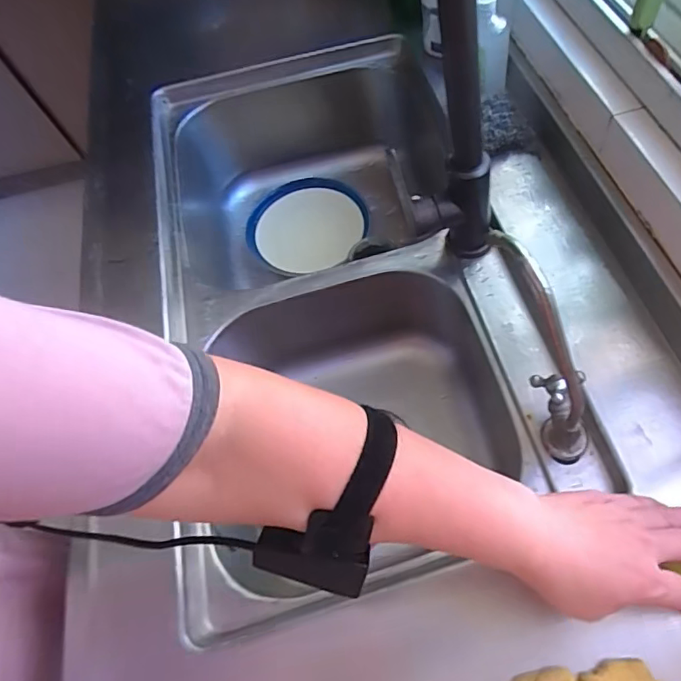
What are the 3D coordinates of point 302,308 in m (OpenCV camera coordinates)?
(-0.043, -0.042, 0.654)

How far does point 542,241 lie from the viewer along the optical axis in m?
0.549

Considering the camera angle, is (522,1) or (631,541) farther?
(522,1)

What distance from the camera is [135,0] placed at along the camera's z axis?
3.642ft

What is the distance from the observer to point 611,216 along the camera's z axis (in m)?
0.583

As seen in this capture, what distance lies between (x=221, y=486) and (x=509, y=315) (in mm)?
370

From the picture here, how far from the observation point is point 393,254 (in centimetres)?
61.1

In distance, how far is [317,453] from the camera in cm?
28.0

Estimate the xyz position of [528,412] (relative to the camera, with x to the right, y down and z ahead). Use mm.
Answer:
(184, 69, 492)

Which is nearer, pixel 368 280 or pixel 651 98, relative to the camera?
pixel 651 98

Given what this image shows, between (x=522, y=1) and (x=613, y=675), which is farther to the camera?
(x=522, y=1)

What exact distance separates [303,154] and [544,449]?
62.2 centimetres

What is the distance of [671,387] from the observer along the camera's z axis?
64.7 centimetres

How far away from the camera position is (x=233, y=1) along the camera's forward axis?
101.6 centimetres

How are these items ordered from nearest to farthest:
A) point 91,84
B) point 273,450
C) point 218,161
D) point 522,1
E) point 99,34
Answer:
point 273,450, point 522,1, point 218,161, point 99,34, point 91,84

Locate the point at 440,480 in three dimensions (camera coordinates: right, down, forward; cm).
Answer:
(6.0, 8.1, 30.7)

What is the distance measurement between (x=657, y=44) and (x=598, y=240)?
24.3 centimetres

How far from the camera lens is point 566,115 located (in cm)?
55.2

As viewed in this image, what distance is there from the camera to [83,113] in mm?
1391

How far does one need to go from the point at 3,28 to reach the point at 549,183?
1.244 meters

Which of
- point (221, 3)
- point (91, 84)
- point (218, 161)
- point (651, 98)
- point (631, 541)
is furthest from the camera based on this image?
point (91, 84)

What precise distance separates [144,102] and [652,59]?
122.4 centimetres

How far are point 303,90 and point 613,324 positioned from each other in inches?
22.60
